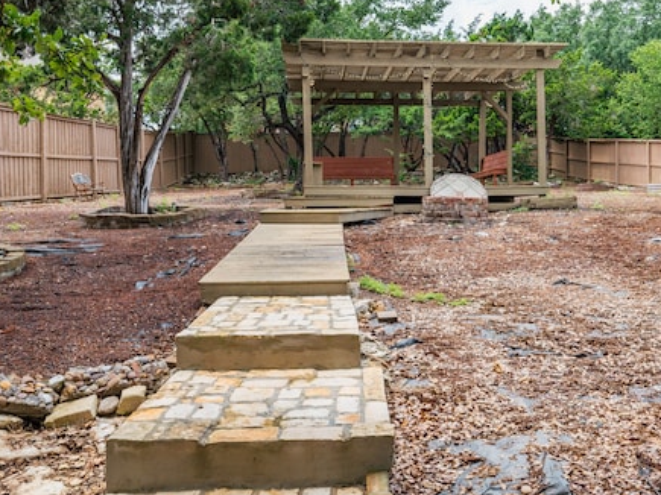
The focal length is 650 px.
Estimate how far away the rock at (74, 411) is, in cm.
318.4
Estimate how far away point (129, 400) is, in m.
3.242
